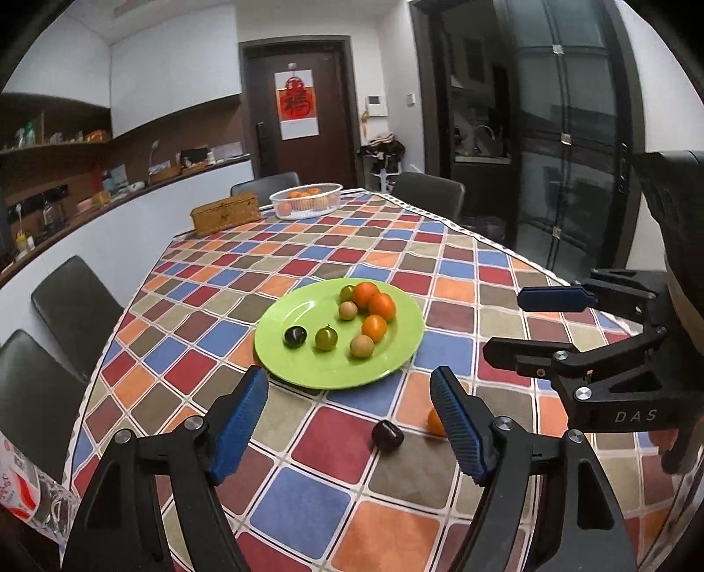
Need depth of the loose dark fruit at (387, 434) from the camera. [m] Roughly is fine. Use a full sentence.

The range from the camera to the loose dark fruit at (387, 434) is 0.21 m.

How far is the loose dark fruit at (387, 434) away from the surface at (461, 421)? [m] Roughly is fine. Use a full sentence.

The loose dark fruit at (387, 434) and the surface at (461, 421) sit about 0.15 m from each other.

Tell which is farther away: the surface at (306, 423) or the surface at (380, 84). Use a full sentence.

Depth comparison of the surface at (306, 423) and the surface at (380, 84): the farther is the surface at (380, 84).

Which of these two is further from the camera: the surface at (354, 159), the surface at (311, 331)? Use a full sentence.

Of the surface at (354, 159) and the surface at (311, 331), the more distant from the viewpoint is the surface at (354, 159).

